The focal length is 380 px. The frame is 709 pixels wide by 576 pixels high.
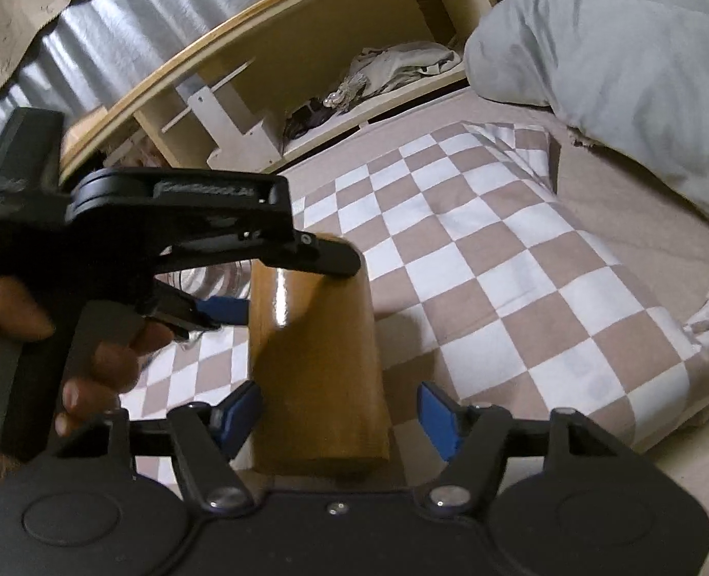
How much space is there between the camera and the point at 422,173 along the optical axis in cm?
34.6

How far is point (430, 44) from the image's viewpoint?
2.274 ft

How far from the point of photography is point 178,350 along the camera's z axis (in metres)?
0.353

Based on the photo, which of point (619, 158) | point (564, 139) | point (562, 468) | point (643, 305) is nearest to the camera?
point (562, 468)

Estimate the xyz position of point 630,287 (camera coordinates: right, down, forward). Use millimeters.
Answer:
(162, -1, 181)

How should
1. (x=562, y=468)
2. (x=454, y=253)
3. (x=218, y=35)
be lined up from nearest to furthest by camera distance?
(x=562, y=468)
(x=454, y=253)
(x=218, y=35)

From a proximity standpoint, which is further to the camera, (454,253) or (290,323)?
(454,253)

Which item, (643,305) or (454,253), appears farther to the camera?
(454,253)

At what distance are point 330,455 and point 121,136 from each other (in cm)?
83.4

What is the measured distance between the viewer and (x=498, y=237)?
0.254m

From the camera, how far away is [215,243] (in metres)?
0.148

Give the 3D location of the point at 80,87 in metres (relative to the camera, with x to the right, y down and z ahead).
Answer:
(-0.741, -0.554, 0.736)

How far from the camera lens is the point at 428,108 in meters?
0.620

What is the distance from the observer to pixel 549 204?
253 mm

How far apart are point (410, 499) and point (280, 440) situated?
8.3 centimetres

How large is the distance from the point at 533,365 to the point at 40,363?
0.225 metres

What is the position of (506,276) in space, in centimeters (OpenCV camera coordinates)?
(9.7, -0.8, 23.1)

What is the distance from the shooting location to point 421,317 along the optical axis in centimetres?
24.2

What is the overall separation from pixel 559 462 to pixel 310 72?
0.932m

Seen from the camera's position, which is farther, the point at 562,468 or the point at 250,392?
the point at 250,392

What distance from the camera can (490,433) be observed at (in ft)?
0.258

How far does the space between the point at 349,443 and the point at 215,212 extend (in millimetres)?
93

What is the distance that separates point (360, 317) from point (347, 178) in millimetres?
285
